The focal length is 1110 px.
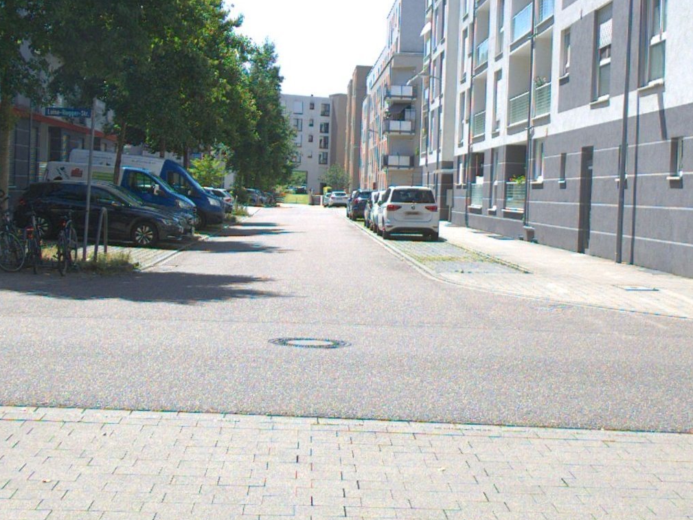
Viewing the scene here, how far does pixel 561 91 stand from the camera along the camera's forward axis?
31.4 metres

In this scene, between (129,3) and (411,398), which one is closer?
(411,398)

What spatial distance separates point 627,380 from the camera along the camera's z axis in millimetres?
9017

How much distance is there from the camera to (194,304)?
14.0 meters

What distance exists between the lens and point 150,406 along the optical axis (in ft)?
24.3

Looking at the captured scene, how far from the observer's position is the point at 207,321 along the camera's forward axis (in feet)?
39.0

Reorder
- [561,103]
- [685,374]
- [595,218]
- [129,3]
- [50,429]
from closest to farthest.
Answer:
[50,429], [685,374], [129,3], [595,218], [561,103]

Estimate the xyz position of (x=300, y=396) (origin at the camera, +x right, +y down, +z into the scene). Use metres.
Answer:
(-0.32, 0.92, 7.92)

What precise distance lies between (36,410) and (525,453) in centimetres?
308

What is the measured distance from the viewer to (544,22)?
33804 millimetres

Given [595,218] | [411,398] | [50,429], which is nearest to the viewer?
[50,429]

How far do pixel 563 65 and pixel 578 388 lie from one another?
2420cm

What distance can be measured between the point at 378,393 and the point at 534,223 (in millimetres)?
27217

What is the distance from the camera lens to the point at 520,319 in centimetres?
1339

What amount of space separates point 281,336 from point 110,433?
164 inches

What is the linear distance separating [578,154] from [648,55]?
5.67m

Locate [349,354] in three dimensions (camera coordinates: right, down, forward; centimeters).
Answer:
(3, 78, 963)

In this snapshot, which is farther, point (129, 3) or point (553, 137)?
point (553, 137)

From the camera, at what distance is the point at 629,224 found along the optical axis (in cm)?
2463

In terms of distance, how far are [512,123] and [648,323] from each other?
25.8 metres

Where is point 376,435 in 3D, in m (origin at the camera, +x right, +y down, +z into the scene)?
(0.19, 1.03, 6.89)

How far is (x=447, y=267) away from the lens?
21.9m

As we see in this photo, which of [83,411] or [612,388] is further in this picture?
[612,388]
